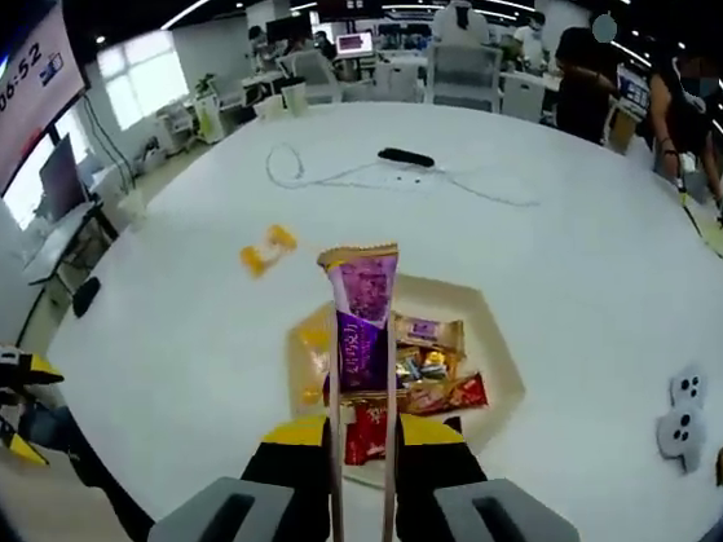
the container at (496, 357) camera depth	22.2 centimetres
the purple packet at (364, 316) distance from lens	12.7 centimetres
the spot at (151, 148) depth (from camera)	317.4 centimetres
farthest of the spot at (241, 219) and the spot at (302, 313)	the spot at (241, 219)
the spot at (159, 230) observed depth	47.6 centimetres
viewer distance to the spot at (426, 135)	60.2 centimetres
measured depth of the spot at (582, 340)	23.2 centimetres
